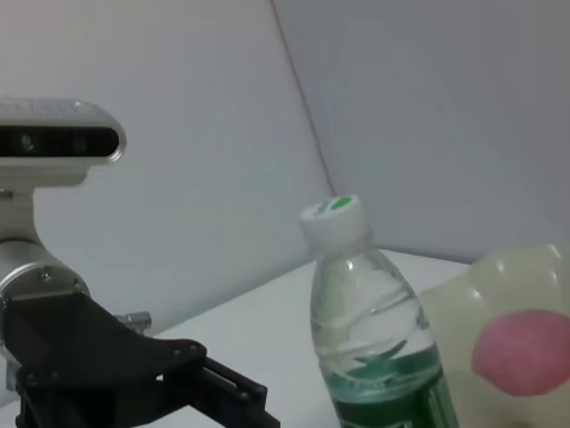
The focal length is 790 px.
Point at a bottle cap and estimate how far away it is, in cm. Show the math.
Position in the image: (333, 225)
Edge pixels: (304, 235), (364, 214)
Apparent size = √((364 - 304)² + (235 - 214)²) = 64 px
True size ≈ 3.0 cm
Distance = focal length × true size / apparent size = 790 × 3.0 / 64 = 37.0 cm
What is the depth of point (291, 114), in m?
0.90
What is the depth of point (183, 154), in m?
0.87
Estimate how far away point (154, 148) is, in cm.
85.8
